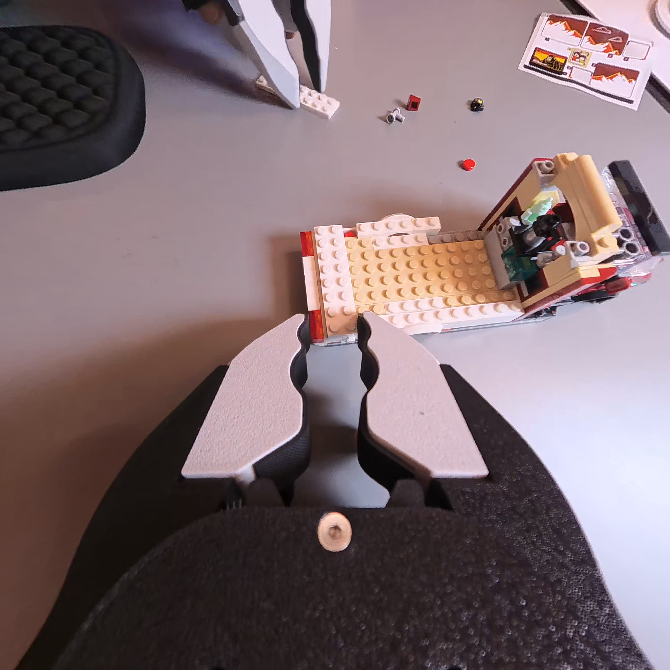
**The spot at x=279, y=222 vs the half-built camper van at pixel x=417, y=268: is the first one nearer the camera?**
no

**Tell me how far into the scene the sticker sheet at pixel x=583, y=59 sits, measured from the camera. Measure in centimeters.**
23.5 centimeters

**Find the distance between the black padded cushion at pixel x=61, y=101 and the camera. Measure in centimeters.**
17.9 centimeters

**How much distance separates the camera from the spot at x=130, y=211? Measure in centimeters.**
18.3 centimeters

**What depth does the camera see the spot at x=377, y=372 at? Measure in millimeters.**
92 millimeters

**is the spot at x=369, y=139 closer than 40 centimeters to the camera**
yes

